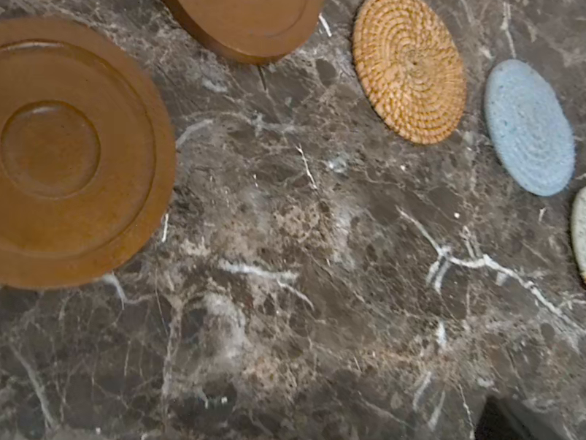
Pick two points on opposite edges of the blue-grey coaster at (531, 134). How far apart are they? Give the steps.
Real size ≈ 10.7 cm
Edges: (498, 64), (558, 192)
Apparent size = √((558 − 498)² + (192 − 64)²) = 141 px
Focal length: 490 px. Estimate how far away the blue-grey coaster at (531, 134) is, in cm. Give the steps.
Depth = focal length × real size ÷ apparent size = 490 × 10.7 ÷ 141 = 37.2 cm
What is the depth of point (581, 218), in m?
0.401
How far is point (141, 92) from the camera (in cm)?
23.2
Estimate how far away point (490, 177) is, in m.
0.364
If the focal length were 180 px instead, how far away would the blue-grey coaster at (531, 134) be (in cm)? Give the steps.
Depth = focal length × real size ÷ apparent size = 180 × 10.7 ÷ 141 = 13.7 cm
